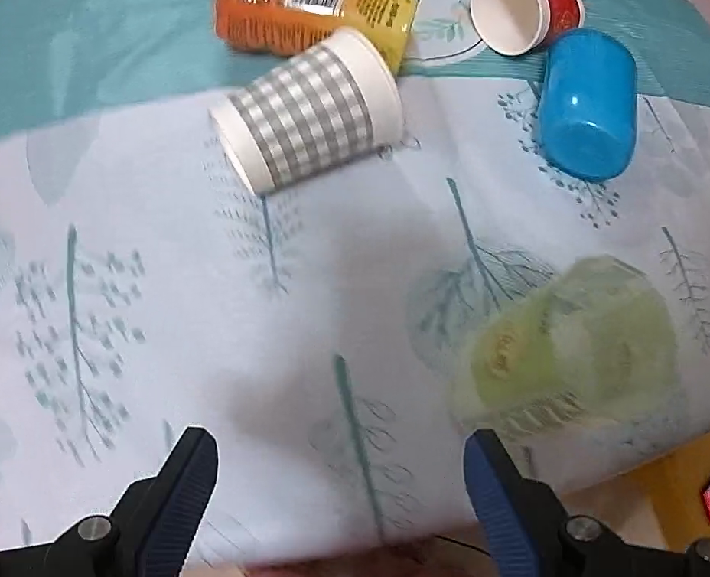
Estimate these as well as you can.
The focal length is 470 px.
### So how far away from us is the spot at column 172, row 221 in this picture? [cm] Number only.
25

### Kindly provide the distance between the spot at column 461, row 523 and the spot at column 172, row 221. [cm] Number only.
23

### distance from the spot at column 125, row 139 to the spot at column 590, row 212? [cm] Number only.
31

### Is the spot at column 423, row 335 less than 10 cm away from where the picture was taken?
no

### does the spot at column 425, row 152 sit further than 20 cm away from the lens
yes

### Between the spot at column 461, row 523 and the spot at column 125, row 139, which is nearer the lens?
spot at column 461, row 523

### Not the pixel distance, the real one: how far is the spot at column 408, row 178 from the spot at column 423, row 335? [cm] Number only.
10

